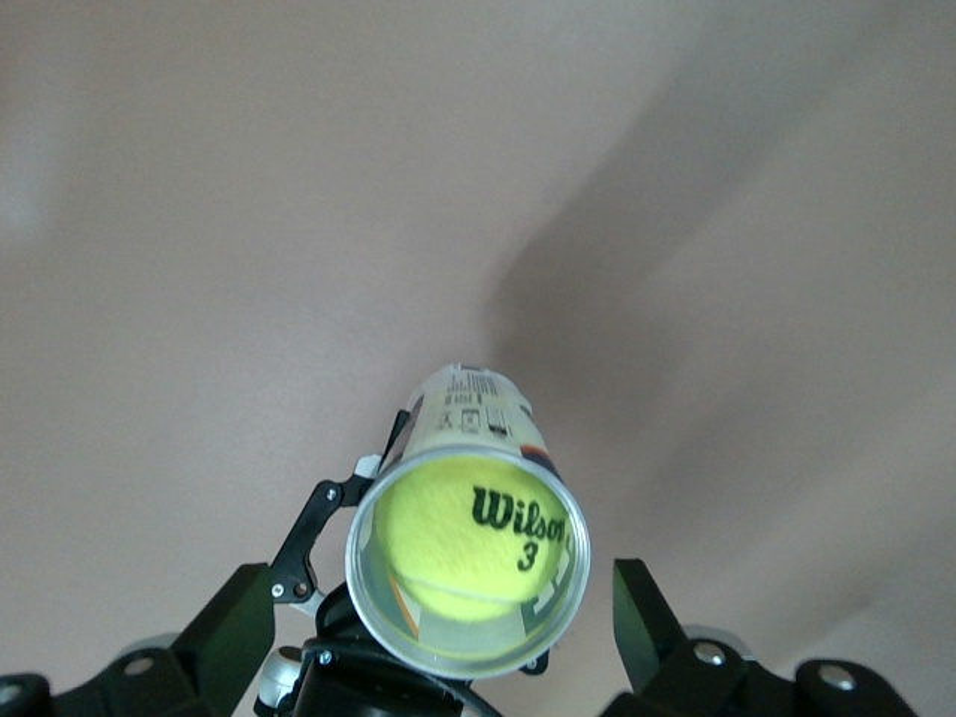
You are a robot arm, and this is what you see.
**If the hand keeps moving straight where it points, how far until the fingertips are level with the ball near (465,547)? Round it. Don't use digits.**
three centimetres

